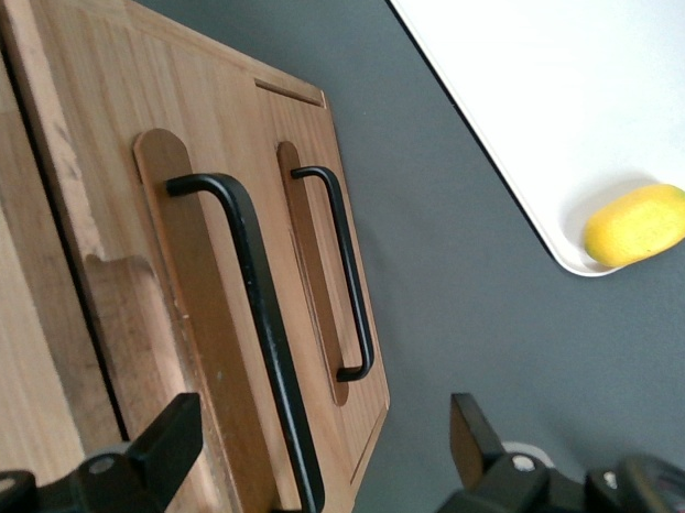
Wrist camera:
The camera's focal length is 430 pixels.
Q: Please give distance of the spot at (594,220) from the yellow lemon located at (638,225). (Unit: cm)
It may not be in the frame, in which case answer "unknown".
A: approx. 3.1 centimeters
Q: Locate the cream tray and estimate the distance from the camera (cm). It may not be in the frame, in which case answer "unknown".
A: (540,79), 35.8 centimeters
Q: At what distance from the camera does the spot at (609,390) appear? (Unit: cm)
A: approx. 40.0 centimeters
